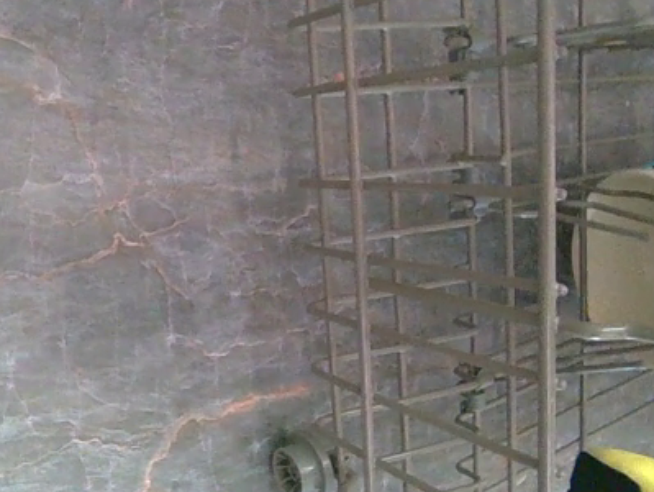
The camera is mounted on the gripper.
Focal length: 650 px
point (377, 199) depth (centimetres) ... 37.1
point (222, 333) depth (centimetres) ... 31.4
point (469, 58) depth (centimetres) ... 40.6
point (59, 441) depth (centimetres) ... 26.7
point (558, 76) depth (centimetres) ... 46.6
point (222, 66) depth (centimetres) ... 30.2
